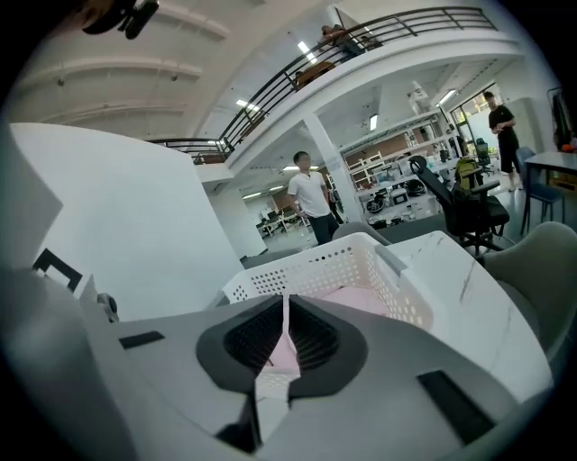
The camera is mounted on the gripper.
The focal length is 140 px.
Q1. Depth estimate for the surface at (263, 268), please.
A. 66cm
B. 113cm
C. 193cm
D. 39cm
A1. D

